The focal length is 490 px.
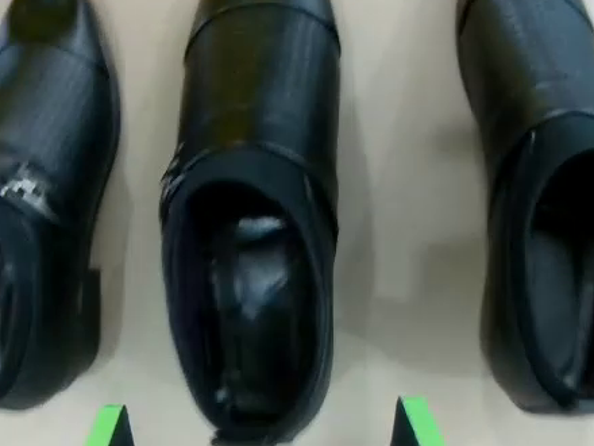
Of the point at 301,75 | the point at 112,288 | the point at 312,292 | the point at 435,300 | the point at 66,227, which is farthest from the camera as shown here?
the point at 112,288

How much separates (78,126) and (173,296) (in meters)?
0.124

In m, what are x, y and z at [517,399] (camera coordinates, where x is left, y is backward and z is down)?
(-0.104, -0.202, 0.079)

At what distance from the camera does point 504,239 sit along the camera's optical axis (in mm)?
192

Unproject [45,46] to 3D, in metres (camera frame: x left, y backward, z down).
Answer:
(0.147, -0.254, -0.109)

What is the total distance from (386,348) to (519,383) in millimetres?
90

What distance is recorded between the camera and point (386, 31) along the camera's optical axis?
269 mm

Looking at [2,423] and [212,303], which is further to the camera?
[2,423]

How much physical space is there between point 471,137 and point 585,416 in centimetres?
18.4

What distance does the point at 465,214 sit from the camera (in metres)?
0.263

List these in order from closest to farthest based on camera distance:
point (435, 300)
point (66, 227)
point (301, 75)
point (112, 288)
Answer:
1. point (301, 75)
2. point (66, 227)
3. point (435, 300)
4. point (112, 288)

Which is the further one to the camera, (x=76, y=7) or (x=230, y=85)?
(x=76, y=7)

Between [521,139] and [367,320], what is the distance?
5.28 inches

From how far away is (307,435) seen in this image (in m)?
0.273

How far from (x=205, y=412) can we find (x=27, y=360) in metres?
0.097

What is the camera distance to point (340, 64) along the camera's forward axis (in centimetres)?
27.4

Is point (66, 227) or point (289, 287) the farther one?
point (66, 227)

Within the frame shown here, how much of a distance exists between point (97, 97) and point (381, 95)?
163mm

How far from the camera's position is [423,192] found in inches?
10.49

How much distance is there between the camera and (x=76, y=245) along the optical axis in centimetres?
25.0

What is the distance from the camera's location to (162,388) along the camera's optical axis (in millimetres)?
283

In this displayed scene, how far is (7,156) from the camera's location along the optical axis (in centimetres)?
21.6

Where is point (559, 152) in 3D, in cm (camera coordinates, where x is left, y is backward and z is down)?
(-9.9, -16.5, -2.8)
